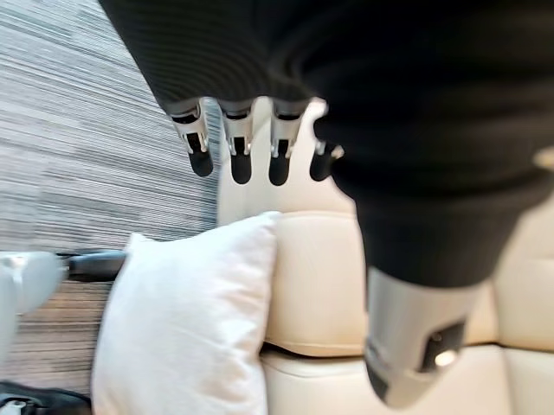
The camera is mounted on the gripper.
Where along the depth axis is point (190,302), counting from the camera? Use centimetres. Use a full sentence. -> Point (190,302) appears at a camera distance of 36 centimetres.
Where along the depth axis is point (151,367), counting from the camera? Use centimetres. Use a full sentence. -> Point (151,367) appears at a camera distance of 37 centimetres.
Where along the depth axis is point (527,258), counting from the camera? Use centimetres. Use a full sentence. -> Point (527,258) appears at a camera distance of 62 centimetres.
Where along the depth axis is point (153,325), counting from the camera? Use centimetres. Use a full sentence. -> Point (153,325) appears at a camera distance of 39 centimetres.
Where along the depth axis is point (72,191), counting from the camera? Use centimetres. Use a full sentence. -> Point (72,191) appears at a camera distance of 57 centimetres.
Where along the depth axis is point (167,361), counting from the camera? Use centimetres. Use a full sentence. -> Point (167,361) appears at a camera distance of 36 centimetres.
